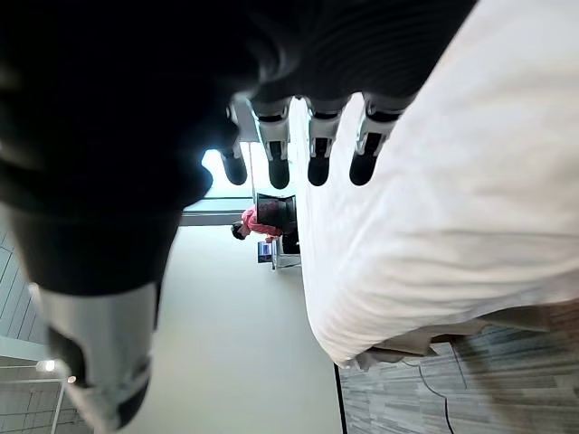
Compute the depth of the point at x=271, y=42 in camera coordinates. The camera is 0.062 meters from the point at x=271, y=42.
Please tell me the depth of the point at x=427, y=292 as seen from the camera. 0.351 meters or so.
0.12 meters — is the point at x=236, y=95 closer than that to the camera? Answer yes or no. Yes
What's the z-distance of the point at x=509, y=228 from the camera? 0.210 meters, roughly.
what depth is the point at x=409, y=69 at Somewhere near 0.078 meters.
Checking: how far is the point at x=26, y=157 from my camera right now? About 0.050 meters.
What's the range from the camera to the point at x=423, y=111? It's roughly 0.272 meters from the lens.
